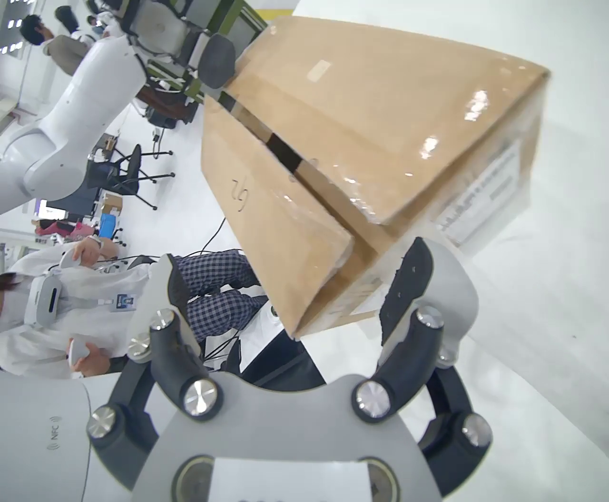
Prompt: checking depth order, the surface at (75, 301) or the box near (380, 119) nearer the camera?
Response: box near (380, 119)

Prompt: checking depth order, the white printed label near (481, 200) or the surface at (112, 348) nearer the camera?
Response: white printed label near (481, 200)

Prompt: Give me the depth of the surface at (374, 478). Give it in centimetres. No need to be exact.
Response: 5

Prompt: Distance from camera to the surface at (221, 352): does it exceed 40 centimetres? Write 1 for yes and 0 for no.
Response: 1

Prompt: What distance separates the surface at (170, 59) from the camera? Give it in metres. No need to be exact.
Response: 0.27

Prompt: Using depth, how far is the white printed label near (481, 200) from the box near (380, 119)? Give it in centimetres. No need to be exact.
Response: 11

